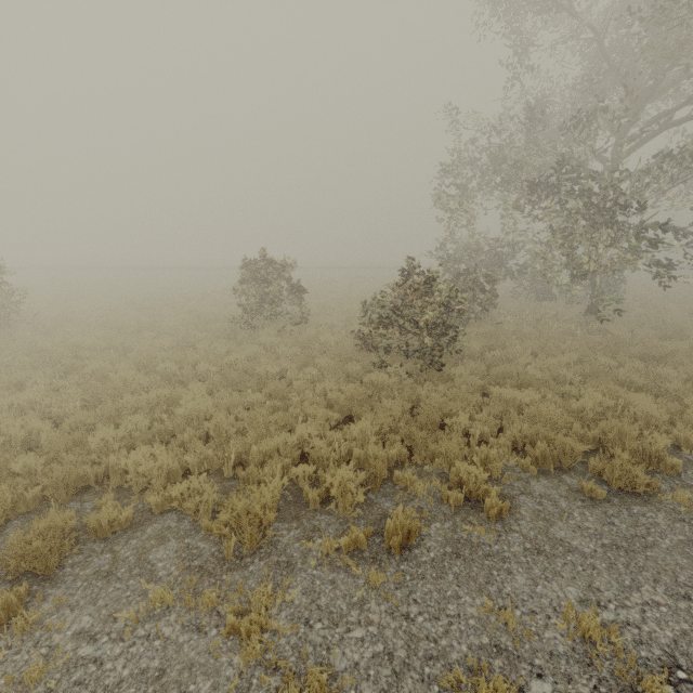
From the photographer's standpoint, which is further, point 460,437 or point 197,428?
point 197,428

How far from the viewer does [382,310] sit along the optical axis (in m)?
9.95

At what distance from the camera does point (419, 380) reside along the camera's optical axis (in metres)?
9.40

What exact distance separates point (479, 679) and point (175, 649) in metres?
2.66

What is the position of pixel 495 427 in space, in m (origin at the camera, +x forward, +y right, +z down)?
(6.88, 2.96, 1.60)

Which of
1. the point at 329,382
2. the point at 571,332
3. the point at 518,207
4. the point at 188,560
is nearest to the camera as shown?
the point at 188,560

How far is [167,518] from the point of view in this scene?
468 cm

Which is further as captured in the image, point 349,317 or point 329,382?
point 349,317

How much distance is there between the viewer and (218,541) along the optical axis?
4305mm

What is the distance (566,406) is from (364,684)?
21.3 feet

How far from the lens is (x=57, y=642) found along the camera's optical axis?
10.6ft

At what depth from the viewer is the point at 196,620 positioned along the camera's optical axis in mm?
3408

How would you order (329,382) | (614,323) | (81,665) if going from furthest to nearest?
(614,323), (329,382), (81,665)

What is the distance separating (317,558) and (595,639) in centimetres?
280

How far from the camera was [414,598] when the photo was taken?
3635mm

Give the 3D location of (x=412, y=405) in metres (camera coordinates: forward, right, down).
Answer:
(8.33, 1.57, 1.42)

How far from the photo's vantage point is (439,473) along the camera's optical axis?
564 cm

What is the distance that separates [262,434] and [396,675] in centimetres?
422

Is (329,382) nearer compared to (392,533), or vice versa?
(392,533)

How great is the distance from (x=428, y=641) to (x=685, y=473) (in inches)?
211

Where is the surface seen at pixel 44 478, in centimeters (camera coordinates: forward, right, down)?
(502, -437, 191)

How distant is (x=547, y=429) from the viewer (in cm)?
629
